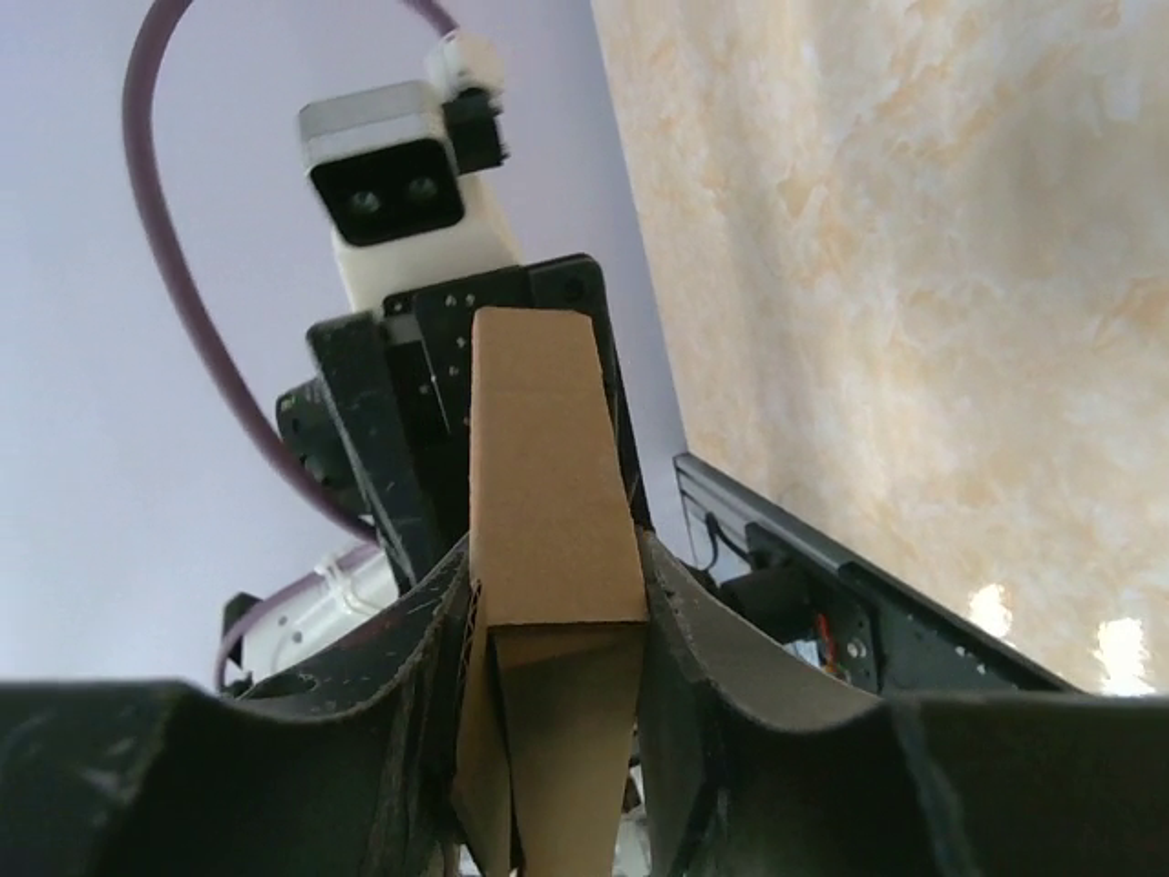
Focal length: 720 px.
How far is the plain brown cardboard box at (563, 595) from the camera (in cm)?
10.9
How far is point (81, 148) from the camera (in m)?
0.668
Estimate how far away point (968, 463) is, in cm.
35.1
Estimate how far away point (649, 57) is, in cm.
58.9
